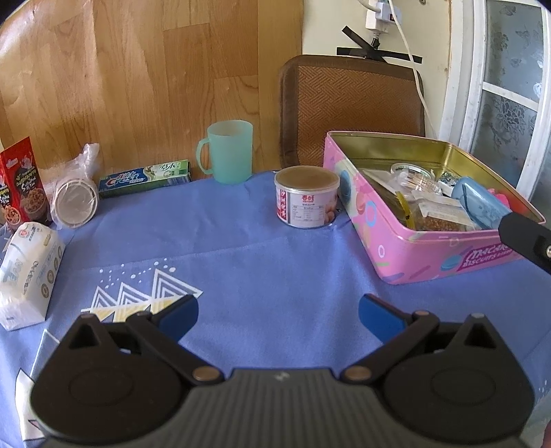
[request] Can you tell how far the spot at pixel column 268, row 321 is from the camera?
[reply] roughly 21.0 centimeters
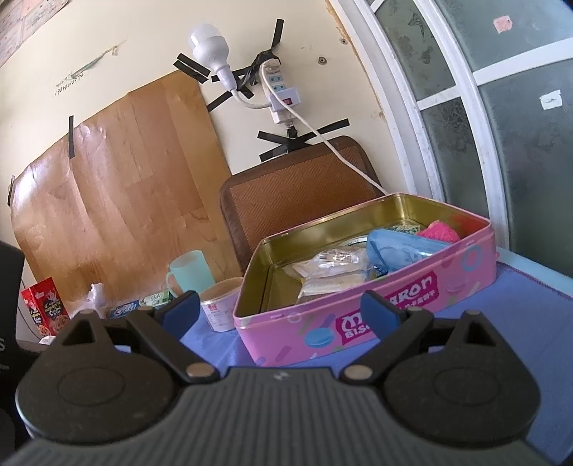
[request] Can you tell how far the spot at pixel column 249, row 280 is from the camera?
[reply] roughly 34.7 centimeters
